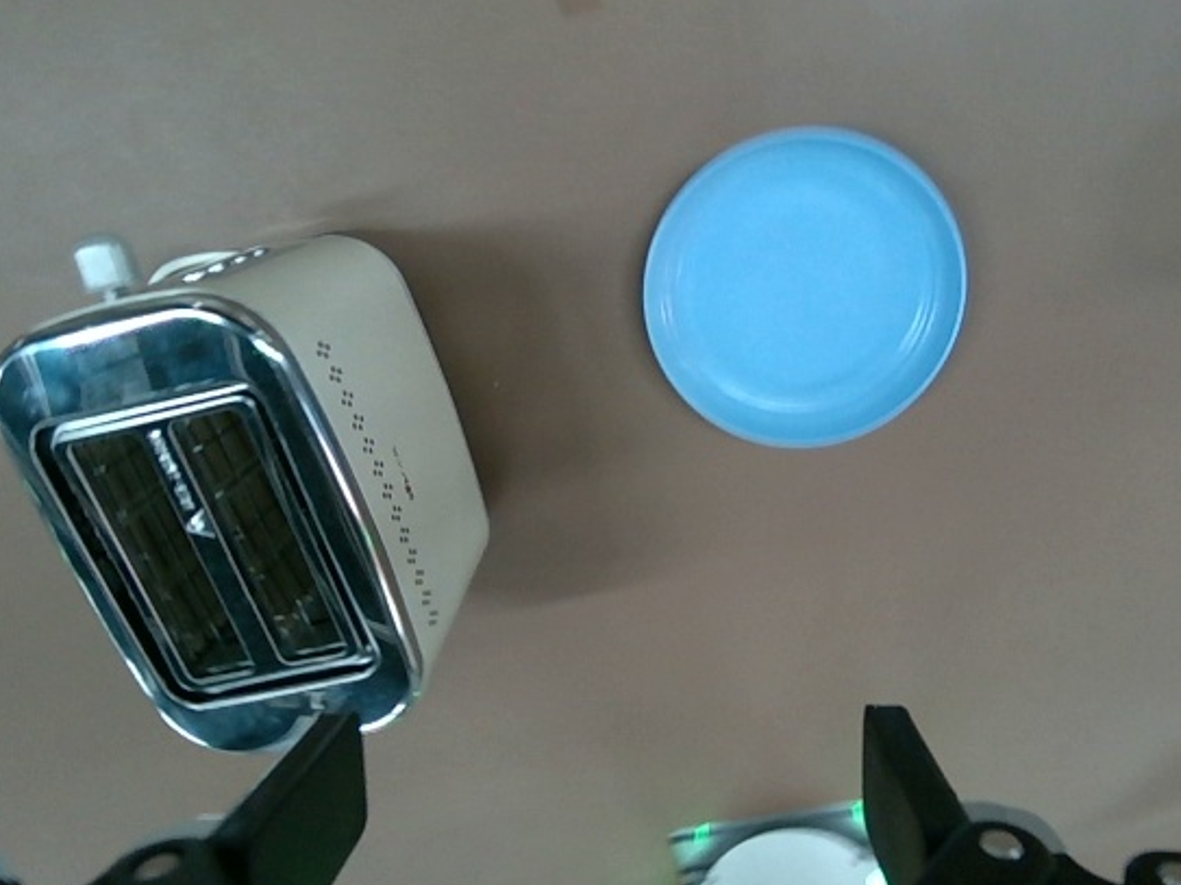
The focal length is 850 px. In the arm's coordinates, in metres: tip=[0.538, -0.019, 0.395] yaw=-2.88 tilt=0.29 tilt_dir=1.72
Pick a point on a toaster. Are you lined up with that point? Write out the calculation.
Toaster: pixel (233, 433)
Going straight down, the gripper lands at: (675, 275)
Offset right in the picture ≈ -0.212 m
Offset up in the picture ≈ -0.041 m
Picture right, in the arm's axes = (cos(yaw), sin(yaw)) = (cos(-2.88), sin(-2.88)) = (-0.966, -0.259)
Picture up, in the arm's axes = (-sin(yaw), cos(yaw)) = (0.259, -0.966)
Move = offset right × picture right + offset up × picture up = -0.212 × (-0.966, -0.259) + (-0.041) × (0.259, -0.966) = (0.194, 0.095) m
New position = tip + move = (0.538, -0.019) + (0.194, 0.095) = (0.732, 0.076) m
Length of the move = √(0.194² + 0.095²) = 0.216 m
Lined up (within 0.02 m)? 0.216 ≥ 0.02, so no
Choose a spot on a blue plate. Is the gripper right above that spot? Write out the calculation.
Blue plate: pixel (807, 259)
Going straight down, the gripper lands at: (675, 275)
Offset right in the picture ≈ 0.084 m
Offset up in the picture ≈ 0.008 m
Picture right, in the arm's axes = (cos(yaw), sin(yaw)) = (cos(-2.88), sin(-2.88)) = (-0.966, -0.259)
Picture up, in the arm's axes = (-sin(yaw), cos(yaw)) = (0.259, -0.966)
Move = offset right × picture right + offset up × picture up = 0.084 × (-0.966, -0.259) + 0.008 × (0.259, -0.966) = (-0.079, -0.029) m
New position = tip + move = (0.538, -0.019) + (-0.079, -0.029) = (0.459, -0.048) m
Length of the move = √((-0.079)² + (-0.029)²) = 0.084 m
Lined up (within 0.02 m)? 0.084 ≥ 0.02, so no
